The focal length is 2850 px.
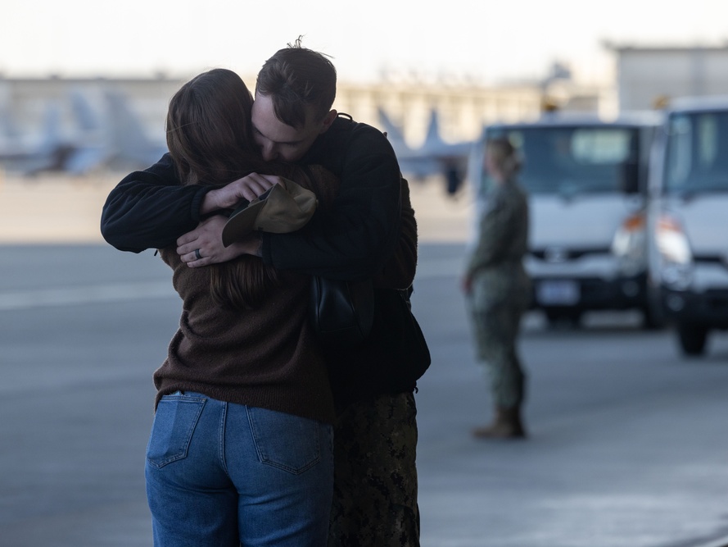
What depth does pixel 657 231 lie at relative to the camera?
25.7m

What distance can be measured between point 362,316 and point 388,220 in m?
0.21

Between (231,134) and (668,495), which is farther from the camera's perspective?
(668,495)

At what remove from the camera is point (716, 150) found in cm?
2618

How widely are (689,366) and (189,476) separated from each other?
19359mm

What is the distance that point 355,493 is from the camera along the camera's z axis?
6.48 meters

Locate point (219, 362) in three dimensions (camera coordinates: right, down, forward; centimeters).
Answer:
(-29, 18, 575)

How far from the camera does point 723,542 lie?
11575 mm

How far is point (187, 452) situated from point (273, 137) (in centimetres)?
65

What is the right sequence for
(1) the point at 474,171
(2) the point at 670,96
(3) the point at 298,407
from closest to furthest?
(3) the point at 298,407 < (1) the point at 474,171 < (2) the point at 670,96

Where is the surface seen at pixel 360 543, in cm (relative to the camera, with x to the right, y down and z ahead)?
(-1, 62, 652)

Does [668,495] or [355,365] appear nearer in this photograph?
[355,365]

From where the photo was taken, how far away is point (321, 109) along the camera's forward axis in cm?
576

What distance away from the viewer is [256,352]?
572 centimetres

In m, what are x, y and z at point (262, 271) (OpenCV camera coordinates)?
(-0.20, 0.00, 5.71)

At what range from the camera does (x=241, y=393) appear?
566 cm

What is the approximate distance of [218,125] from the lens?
5.70 meters

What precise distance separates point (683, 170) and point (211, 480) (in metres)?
20.7

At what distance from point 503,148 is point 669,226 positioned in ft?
29.0

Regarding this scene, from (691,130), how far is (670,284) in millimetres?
1719

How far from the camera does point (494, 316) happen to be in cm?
1683

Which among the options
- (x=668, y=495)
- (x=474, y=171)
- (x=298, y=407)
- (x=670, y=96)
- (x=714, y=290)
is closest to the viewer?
(x=298, y=407)
